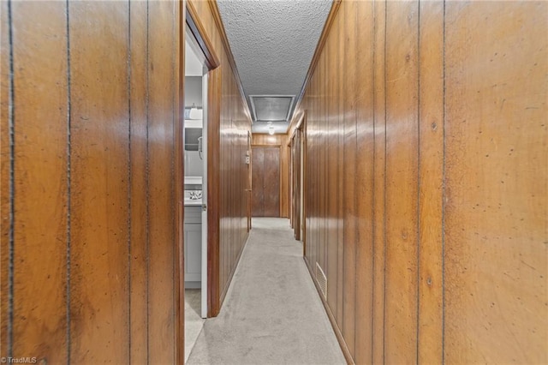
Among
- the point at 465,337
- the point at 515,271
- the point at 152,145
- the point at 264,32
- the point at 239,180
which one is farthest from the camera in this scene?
the point at 239,180

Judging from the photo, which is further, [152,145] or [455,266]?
[152,145]

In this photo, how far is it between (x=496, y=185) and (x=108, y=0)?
112 centimetres

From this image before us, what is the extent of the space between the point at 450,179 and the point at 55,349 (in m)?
1.08

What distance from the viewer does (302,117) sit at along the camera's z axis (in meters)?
3.77

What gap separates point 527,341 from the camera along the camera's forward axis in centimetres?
50

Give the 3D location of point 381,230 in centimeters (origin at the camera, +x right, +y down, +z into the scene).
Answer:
(48, 22, 110)

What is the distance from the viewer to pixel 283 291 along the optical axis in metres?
2.44

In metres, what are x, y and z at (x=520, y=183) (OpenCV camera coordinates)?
(0.52, 0.00, 0.52)

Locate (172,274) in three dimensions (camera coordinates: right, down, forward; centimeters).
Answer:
(-48, 44, 116)

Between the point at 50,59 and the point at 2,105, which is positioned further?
the point at 50,59

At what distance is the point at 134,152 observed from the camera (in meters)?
0.83

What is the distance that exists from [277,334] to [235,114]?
2.41 meters

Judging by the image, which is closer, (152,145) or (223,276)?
(152,145)

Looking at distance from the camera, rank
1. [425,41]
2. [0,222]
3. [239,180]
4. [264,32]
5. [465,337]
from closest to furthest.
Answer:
[0,222] < [465,337] < [425,41] < [264,32] < [239,180]

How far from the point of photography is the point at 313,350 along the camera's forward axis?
1.62 meters

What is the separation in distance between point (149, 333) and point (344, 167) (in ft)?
4.44

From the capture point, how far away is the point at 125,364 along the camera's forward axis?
793 millimetres

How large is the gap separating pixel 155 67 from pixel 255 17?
1.37 m

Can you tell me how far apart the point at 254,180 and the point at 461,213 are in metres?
6.52

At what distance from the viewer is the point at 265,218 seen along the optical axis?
22.7 feet

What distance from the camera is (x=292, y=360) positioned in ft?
5.02

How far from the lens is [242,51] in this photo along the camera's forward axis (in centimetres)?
254
